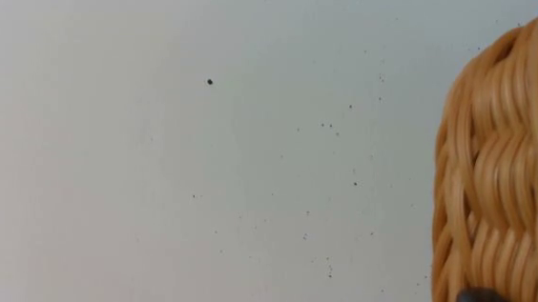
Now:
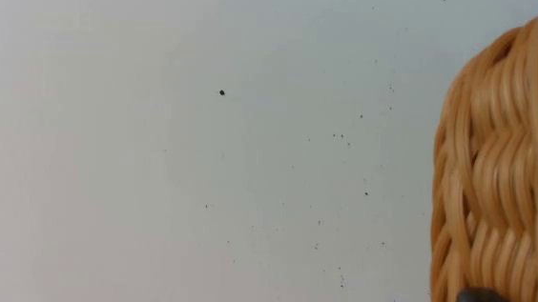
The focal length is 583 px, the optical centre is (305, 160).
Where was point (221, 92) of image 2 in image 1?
[210, 82]
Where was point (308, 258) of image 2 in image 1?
[297, 249]
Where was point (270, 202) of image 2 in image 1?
[259, 193]
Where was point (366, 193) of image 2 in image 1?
[355, 184]
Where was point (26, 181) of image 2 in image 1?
[13, 172]
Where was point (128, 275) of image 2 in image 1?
[116, 266]
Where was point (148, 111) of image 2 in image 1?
[136, 102]
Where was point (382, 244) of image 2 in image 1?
[372, 235]
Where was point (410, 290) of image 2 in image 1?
[399, 281]
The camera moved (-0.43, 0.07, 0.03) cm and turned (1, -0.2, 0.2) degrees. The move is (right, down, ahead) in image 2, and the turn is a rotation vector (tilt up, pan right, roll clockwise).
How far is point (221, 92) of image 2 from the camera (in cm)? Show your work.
In image 1: (210, 82)
Lens distortion: small
Corrected for the turn = (210, 82) rotated by (-1, 0.2, -0.2) degrees = (212, 93)
Disparity in x = 212 - 221 = -9 px, too small to triangulate
Depth by eye: about 28.2 cm
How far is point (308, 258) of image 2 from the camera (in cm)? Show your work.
In image 1: (297, 249)
Lens distortion: small
Corrected for the turn = (297, 249) rotated by (-1, 0.2, -0.2) degrees = (299, 259)
Disparity in x = 299 - 308 = -9 px, too small to triangulate
Depth by eye: about 28.3 cm
